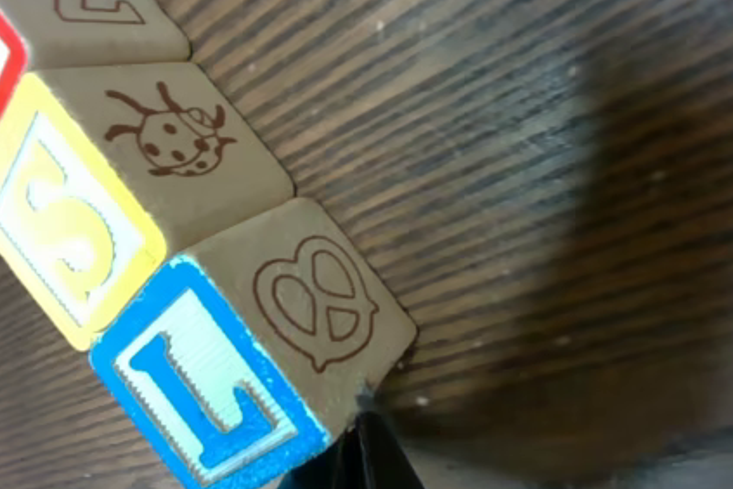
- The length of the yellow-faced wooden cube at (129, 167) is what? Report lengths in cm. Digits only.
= 4.1
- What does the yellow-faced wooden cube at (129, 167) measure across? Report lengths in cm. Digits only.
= 2.9
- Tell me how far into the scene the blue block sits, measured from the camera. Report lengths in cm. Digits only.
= 7.3
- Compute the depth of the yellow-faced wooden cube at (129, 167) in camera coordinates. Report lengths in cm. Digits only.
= 7.1
